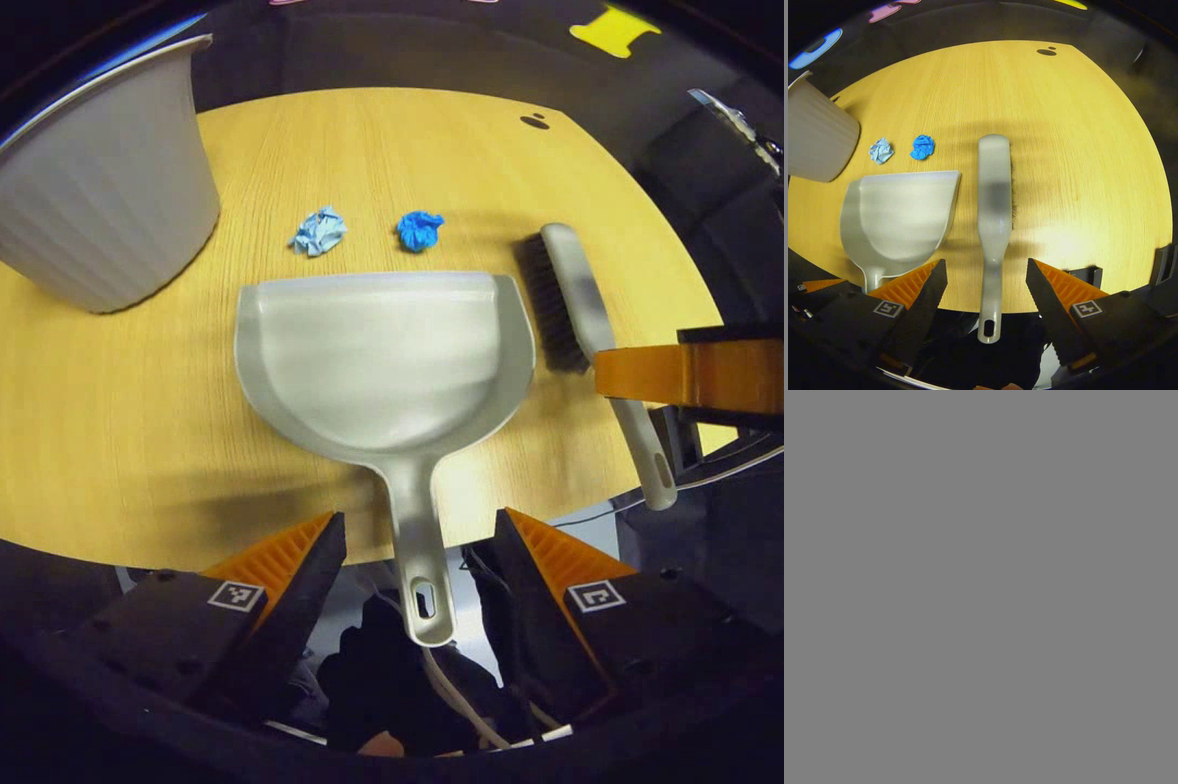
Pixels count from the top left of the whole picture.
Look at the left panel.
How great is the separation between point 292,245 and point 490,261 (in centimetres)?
16.1

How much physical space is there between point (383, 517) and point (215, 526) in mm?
114

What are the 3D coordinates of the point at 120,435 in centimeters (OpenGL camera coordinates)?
(-20.0, -3.4, -19.7)

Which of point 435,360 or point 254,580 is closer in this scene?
point 254,580

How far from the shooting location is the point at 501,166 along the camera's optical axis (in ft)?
0.973

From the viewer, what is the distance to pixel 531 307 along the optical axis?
0.840ft

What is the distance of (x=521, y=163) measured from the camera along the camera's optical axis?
303mm

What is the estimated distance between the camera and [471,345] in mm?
236

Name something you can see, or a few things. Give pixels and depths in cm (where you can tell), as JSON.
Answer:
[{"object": "dustpan", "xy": [385, 354], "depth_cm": 22.8}, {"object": "bin", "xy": [95, 207]}]

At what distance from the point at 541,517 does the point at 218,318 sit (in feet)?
0.928

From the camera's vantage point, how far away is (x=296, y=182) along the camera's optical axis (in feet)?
0.857

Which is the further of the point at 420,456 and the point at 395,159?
the point at 395,159

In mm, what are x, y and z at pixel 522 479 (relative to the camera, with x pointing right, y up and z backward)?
(90, -69, -223)

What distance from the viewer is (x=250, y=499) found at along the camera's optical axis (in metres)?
0.201

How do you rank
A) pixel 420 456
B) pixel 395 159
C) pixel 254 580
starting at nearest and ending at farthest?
pixel 254 580 < pixel 420 456 < pixel 395 159

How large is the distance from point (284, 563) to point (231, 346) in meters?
0.176

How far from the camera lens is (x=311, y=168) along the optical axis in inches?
10.53

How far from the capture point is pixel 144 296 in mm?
210
